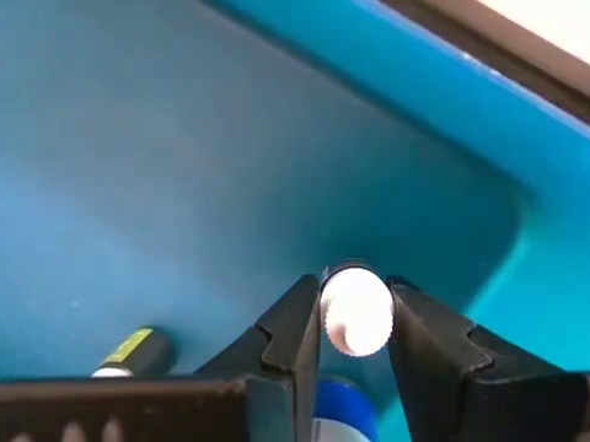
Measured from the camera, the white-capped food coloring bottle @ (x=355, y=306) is 0.087 meters away.
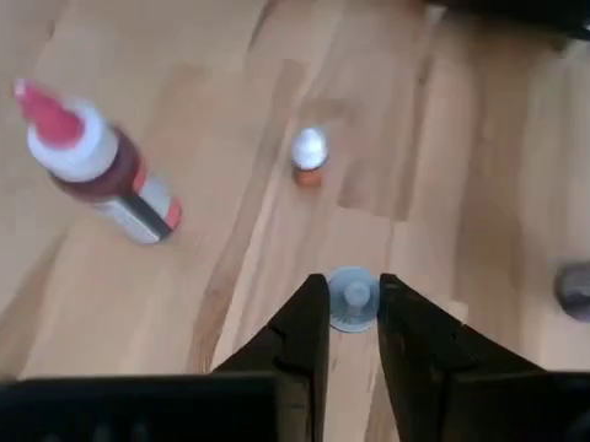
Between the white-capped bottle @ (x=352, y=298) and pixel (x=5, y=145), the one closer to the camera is the white-capped bottle @ (x=352, y=298).
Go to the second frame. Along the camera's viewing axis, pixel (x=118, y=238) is 0.238 meters out.
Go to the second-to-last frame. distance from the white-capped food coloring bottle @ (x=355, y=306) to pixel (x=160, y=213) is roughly 0.078 meters
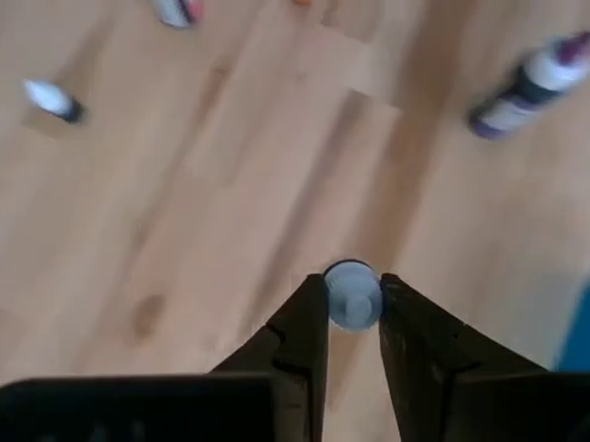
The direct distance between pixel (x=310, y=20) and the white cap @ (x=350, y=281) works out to 0.291 meters.
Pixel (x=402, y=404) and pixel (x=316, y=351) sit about 0.027 meters from each other.
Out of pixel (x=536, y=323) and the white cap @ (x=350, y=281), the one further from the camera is pixel (x=536, y=323).
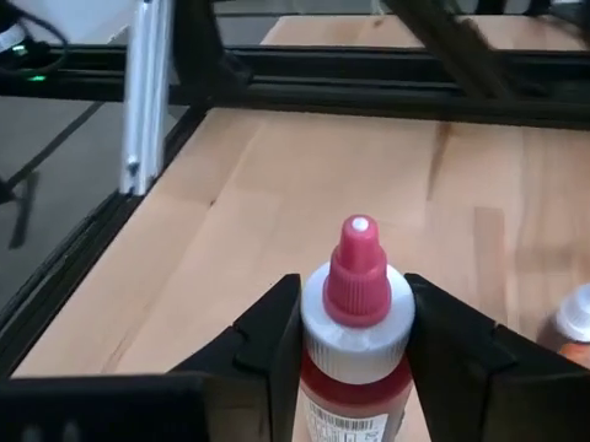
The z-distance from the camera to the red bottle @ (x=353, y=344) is 0.081 meters.
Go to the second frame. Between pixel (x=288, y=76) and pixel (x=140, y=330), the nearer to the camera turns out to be pixel (x=140, y=330).
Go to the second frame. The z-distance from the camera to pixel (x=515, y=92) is 0.277 meters.
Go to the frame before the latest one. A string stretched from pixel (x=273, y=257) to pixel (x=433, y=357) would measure 0.241 meters.
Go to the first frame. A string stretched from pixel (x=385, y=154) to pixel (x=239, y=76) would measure 0.049 meters.
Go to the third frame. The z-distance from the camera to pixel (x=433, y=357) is 0.063 meters.
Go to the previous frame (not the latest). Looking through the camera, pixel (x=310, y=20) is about 0.326 meters away.
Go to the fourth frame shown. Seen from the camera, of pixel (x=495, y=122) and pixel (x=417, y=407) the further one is pixel (x=495, y=122).
